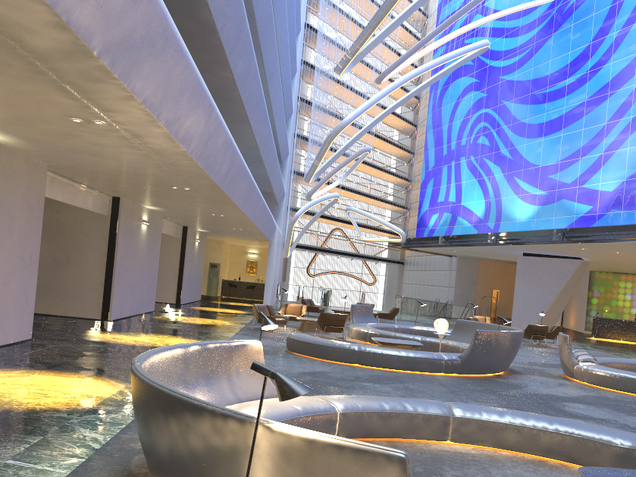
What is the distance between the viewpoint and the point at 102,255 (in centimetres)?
1840

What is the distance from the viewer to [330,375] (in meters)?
12.0

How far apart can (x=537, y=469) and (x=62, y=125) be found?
726 cm

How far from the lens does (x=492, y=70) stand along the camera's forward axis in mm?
38034

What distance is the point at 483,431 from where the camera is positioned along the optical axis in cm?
735

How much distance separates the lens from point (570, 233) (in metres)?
27.8

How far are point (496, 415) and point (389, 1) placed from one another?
13898 millimetres

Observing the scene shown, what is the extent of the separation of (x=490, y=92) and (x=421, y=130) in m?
24.6

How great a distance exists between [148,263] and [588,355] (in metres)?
13.8

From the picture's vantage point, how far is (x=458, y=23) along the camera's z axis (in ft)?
139

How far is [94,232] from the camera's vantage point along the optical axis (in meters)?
18.4

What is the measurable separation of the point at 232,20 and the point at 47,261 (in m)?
9.38

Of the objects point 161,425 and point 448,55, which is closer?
point 161,425

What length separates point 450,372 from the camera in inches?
533

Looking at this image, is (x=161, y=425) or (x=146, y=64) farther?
(x=146, y=64)

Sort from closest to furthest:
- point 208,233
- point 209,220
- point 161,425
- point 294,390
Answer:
point 294,390, point 161,425, point 209,220, point 208,233

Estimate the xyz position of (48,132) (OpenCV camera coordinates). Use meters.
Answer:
(-3.88, -1.53, 9.68)

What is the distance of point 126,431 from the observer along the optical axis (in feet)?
21.7

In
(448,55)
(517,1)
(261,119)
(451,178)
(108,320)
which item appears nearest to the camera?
(108,320)

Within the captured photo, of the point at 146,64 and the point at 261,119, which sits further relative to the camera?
the point at 261,119

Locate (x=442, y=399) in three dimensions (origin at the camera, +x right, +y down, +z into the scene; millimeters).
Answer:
(1966, 2543, 10561)

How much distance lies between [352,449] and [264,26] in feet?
60.4

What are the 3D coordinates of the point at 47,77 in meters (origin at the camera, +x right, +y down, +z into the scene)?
(-2.69, -1.59, 6.70)
